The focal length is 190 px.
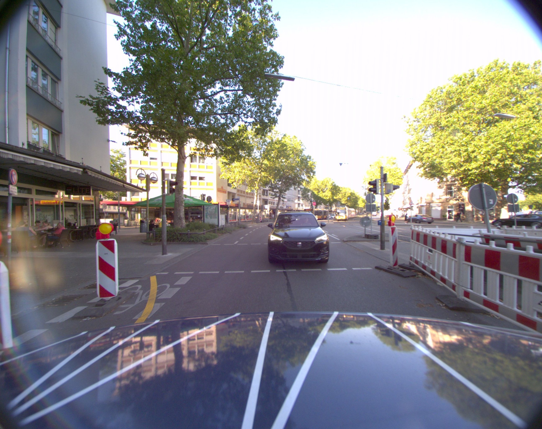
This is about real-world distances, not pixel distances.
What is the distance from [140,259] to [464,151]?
3462 centimetres

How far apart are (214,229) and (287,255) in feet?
33.2

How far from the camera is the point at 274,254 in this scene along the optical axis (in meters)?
5.68

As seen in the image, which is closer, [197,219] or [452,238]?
[452,238]

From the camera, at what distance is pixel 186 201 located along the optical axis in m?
13.6

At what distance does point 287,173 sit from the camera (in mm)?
41275

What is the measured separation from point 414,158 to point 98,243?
38.7 m

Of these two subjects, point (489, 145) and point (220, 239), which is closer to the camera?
point (220, 239)

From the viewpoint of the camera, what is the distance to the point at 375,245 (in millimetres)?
9170

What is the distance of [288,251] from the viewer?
17.6 ft

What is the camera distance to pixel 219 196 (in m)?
33.3

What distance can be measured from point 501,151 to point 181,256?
32626 mm

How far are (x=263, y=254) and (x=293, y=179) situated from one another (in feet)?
150

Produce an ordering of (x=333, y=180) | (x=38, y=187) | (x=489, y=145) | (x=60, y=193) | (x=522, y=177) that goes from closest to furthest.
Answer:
(x=38, y=187) → (x=60, y=193) → (x=489, y=145) → (x=522, y=177) → (x=333, y=180)

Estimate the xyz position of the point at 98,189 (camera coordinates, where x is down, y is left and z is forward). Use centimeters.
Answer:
(-200, 1265, 1387)

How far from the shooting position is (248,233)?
16219 millimetres

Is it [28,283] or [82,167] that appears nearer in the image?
[28,283]

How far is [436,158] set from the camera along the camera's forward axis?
2624cm

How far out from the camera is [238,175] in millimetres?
30024

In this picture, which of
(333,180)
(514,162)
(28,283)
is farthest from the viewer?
(333,180)

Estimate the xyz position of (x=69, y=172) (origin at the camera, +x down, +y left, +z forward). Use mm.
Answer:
(-1804, 8324, 7819)

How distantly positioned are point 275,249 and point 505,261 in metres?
4.28

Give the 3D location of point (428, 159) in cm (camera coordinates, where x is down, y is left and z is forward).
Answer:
(-844, -2313, 2815)
